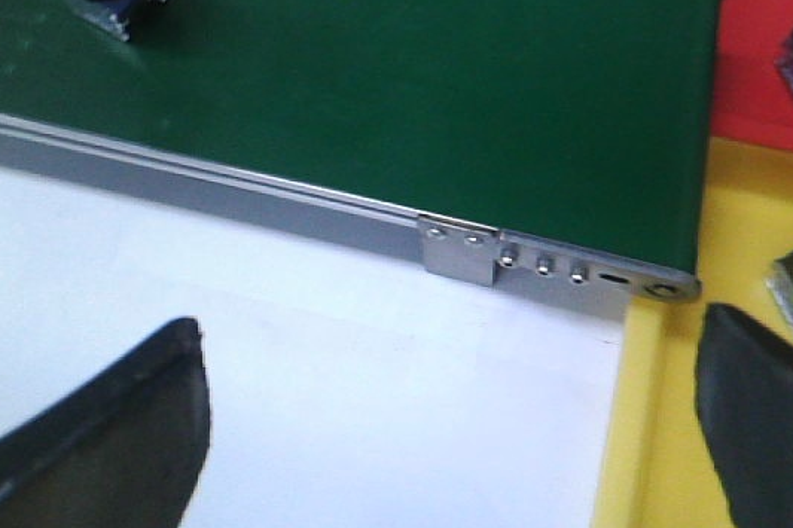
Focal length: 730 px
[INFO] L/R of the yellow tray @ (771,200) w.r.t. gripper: right
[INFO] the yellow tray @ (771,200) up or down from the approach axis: down
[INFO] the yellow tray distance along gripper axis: 24.1 cm
